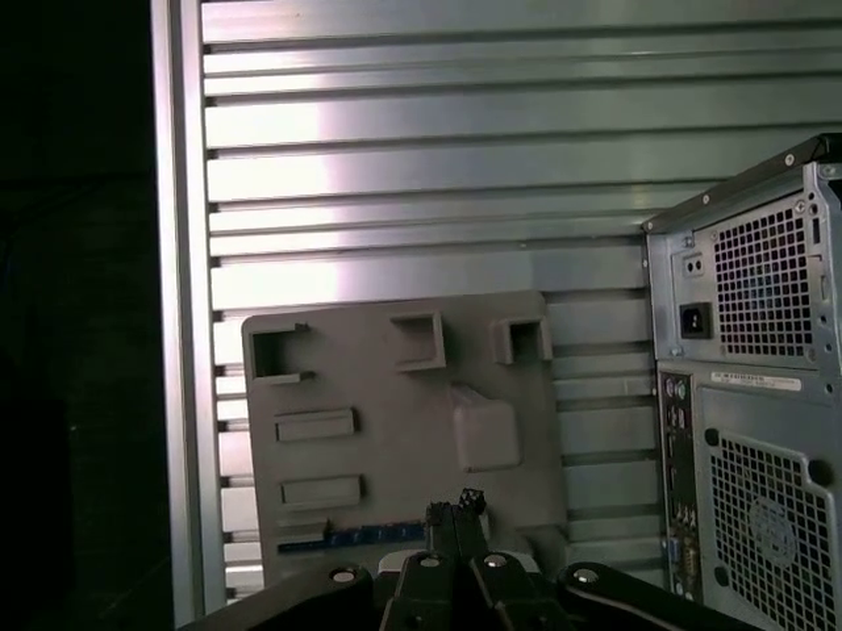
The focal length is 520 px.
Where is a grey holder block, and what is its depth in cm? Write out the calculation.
Location: (483, 421)
Endpoints: (454, 430), (515, 421)
Size in pixels = √((515 − 454)² + (430 − 421)²) = 62 px
True size ≈ 2.8 cm
Distance from the camera = focal length × true size ÷ size in pixels = 520 × 2.8 ÷ 62 = 23.5 cm
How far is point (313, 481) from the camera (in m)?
0.36
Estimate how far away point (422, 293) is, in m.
0.38
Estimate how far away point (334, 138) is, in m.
0.38
